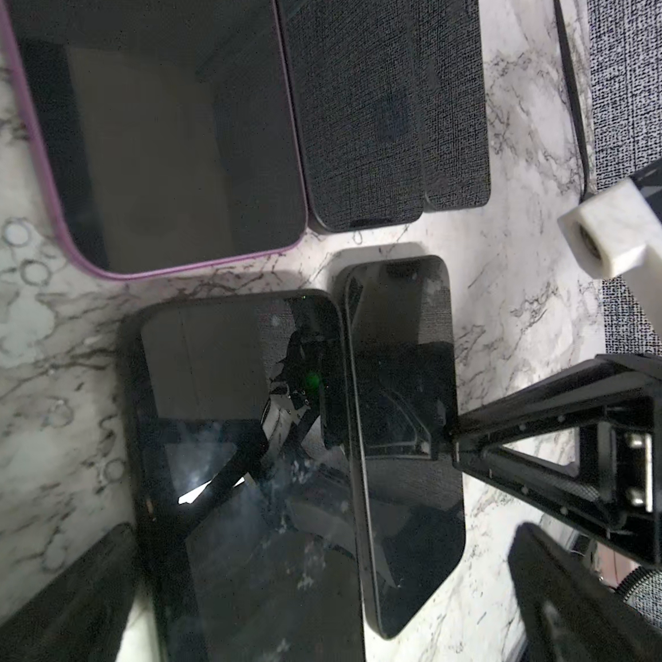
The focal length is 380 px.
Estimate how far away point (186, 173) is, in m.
0.099
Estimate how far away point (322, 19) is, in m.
0.131
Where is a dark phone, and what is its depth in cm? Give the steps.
Position in the image: (406, 474)
Endpoints: (393, 261), (416, 612)
Apparent span = √((416 − 393)² + (612 − 261)²) = 352 px
Actual span ≈ 14.3 cm
Distance = focal length × actual span / apparent span = 380 × 14.3 / 352 = 15.4 cm
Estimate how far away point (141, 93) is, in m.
0.092
